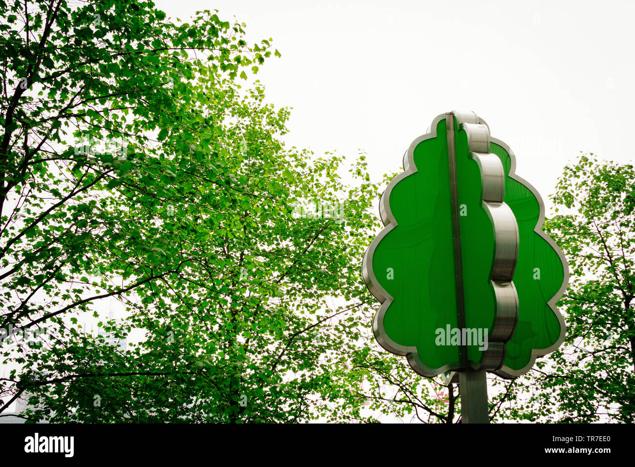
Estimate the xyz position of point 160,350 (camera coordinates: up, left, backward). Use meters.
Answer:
(-2.13, 2.86, -9.19)

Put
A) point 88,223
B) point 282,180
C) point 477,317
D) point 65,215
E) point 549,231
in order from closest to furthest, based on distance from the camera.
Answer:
point 477,317 < point 88,223 < point 65,215 < point 282,180 < point 549,231

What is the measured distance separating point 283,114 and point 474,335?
1357 cm

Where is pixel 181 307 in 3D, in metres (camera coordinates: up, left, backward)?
(-1.69, 3.08, -11.44)

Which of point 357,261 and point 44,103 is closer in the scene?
point 44,103

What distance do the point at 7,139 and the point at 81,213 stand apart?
1.85 m

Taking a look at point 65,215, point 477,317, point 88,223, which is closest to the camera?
point 477,317

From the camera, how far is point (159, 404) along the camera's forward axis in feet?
30.2

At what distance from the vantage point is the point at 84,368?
8570 mm

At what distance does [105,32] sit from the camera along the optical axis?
8.05 meters

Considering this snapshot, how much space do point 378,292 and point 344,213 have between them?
1044 centimetres

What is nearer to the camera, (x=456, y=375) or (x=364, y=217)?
(x=456, y=375)

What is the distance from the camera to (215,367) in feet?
29.4

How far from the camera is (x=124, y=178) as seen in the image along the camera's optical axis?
294 inches

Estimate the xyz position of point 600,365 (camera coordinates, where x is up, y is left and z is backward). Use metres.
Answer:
(-3.97, -8.51, -15.14)

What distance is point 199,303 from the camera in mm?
10859

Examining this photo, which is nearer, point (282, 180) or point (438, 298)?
point (438, 298)

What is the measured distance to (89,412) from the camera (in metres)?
8.18

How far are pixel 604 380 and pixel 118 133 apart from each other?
14.8 meters

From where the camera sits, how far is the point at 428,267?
5449 millimetres

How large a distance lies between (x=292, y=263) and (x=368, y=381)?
14.0 ft

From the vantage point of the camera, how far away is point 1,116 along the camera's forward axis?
805cm

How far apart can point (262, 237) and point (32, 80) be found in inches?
314
